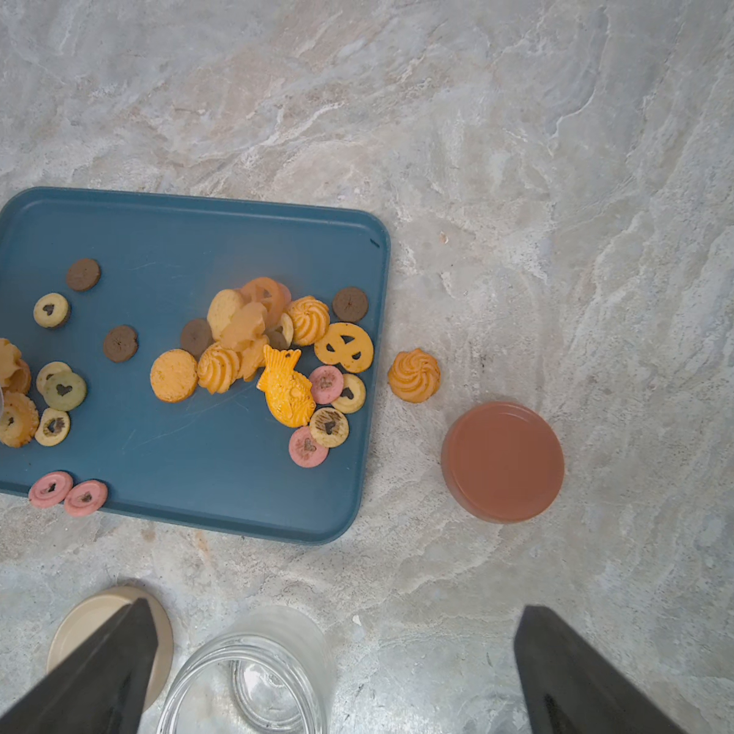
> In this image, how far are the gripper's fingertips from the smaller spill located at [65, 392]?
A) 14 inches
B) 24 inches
A
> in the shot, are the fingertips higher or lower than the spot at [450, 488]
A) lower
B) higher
A
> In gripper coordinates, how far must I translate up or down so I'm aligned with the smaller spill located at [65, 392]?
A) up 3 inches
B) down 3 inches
B
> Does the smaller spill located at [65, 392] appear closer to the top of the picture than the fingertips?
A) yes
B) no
A
